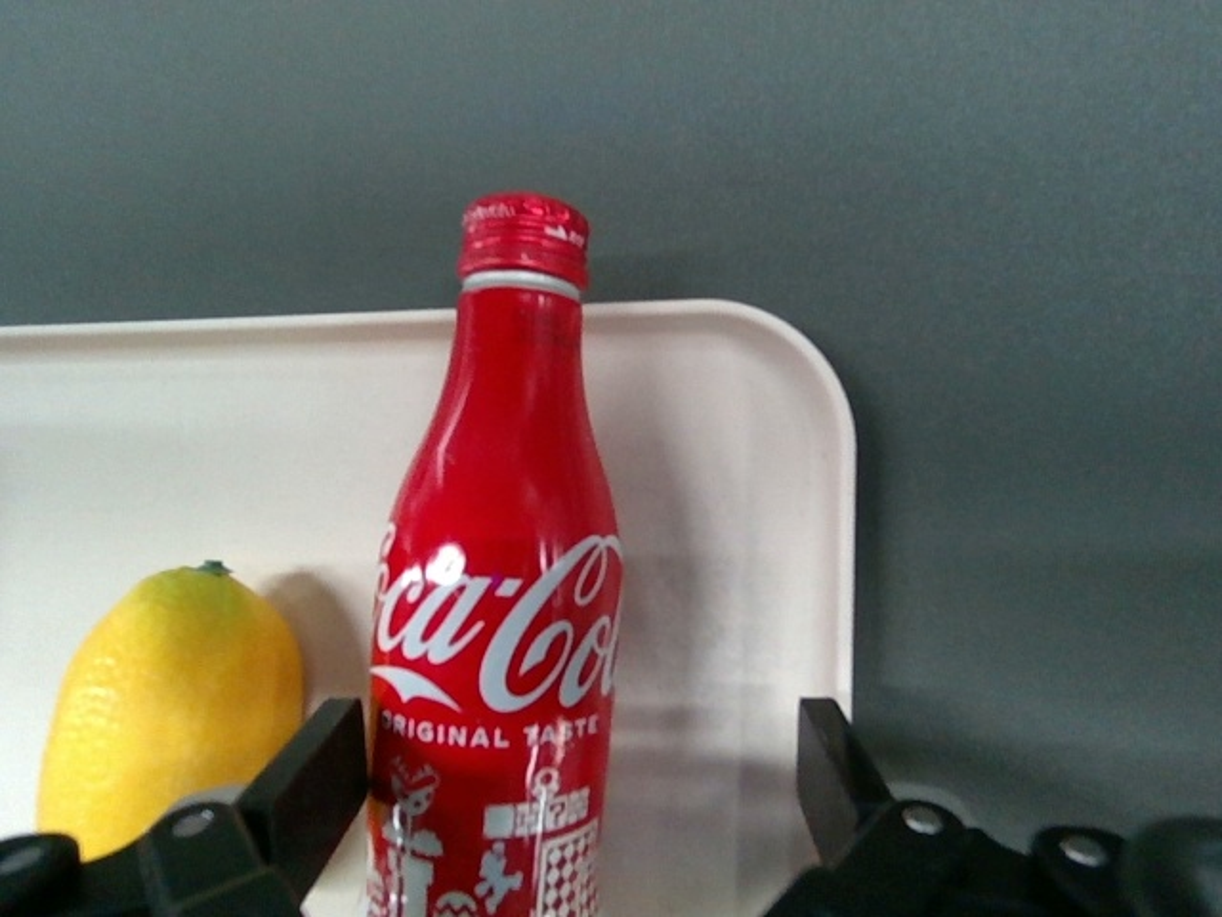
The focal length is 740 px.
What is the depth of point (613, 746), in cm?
18.2
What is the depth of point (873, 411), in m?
0.178
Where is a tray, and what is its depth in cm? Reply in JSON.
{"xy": [249, 444], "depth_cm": 21.5}
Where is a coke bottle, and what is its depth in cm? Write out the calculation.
Location: (503, 564)
Edge pixels: (381, 550), (621, 566)
Span in pixels = sqrt((621 - 381)^2 + (566 - 550)^2) = 241 px
Physical span ≈ 4.8 cm
Distance = focal length * physical span / span in pixels = 740 * 4.8 / 241 = 14.7 cm
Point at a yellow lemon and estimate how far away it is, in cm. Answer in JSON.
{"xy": [180, 692], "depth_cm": 16.3}
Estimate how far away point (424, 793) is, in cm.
13.4
